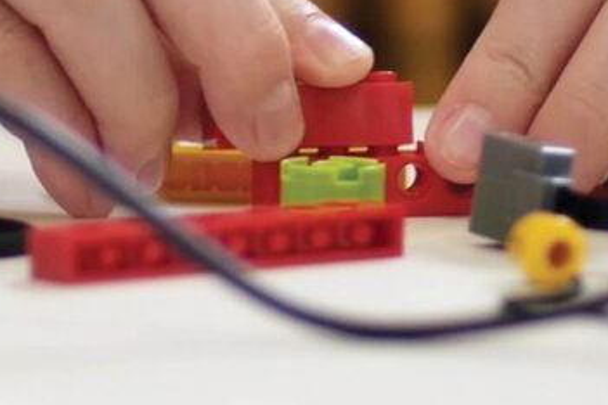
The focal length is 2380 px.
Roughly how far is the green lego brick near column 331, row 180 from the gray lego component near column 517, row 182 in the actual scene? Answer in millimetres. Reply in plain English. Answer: I get 37 millimeters.
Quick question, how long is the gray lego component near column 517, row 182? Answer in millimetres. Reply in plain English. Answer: Roughly 23 millimeters at its longest.
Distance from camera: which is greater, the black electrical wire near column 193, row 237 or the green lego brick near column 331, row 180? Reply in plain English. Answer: The green lego brick is more distant.
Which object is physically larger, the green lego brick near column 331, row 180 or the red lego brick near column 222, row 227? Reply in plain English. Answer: The bigger one is the red lego brick.
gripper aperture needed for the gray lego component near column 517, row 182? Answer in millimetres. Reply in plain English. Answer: About 15 millimeters, judging by the image.
